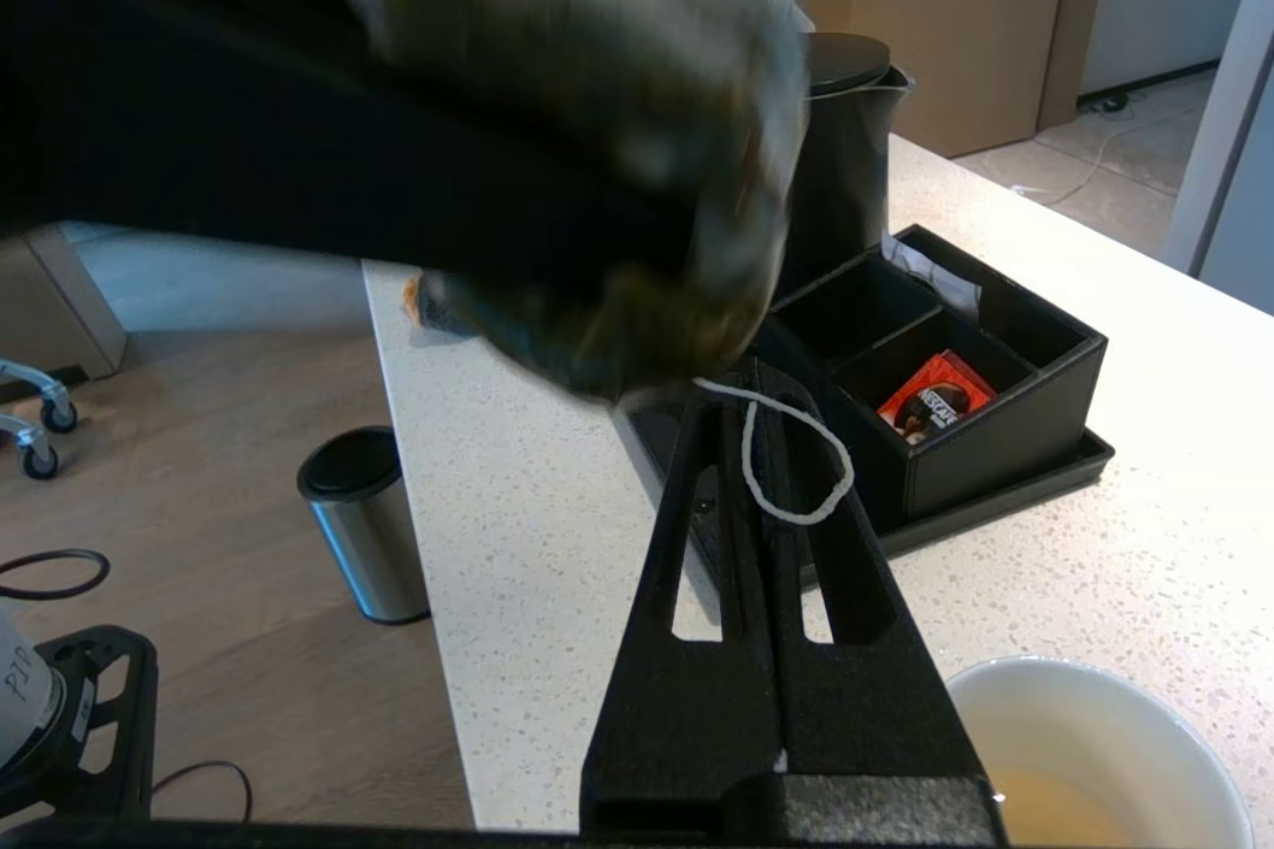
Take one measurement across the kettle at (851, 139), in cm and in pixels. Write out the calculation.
True size ~ 14.8 cm
Edges: (835, 270), (864, 37)
Size in pixels = sqrt((864 - 835)**2 + (270 - 37)**2) = 235 px
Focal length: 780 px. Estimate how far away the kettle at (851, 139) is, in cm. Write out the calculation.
Distance from the camera = focal length * true size / size in pixels = 780 * 14.8 / 235 = 49.1 cm
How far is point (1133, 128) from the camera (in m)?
2.518
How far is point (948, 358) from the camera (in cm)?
44.7
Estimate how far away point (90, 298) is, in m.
2.301
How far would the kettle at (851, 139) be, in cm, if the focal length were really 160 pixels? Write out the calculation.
Distance from the camera = focal length * true size / size in pixels = 160 * 14.8 / 235 = 10.1 cm
